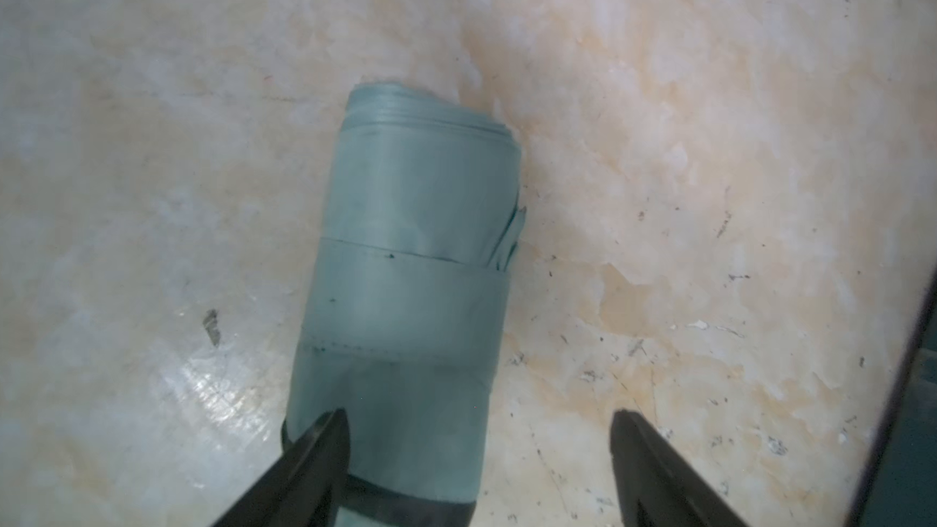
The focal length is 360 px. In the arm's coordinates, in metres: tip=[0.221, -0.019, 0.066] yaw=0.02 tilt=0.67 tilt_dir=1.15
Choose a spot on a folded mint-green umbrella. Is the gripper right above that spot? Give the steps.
Folded mint-green umbrella: at (412, 265)
Where the gripper would land: (466, 403)
Offset right in the picture ≈ -0.018 m
Offset up in the picture ≈ 0.041 m
Picture right, in the arm's axes = (cos(yaw), sin(yaw)) = (cos(0.02), sin(0.02)) = (1.000, 0.020)
Picture up, in the arm's axes = (-sin(yaw), cos(yaw)) = (-0.020, 1.000)
Move = offset right × picture right + offset up × picture up = -0.018 × (1.000, 0.020) + 0.041 × (-0.020, 1.000) = (-0.019, 0.041) m
Target = tip + move = (0.221, -0.019) + (-0.019, 0.041) = (0.202, 0.022) m
Length of the move = √((-0.019)² + 0.041²) = 0.045 m
Lined up (within 0.02 m)? 0.045 ≥ 0.02, so no
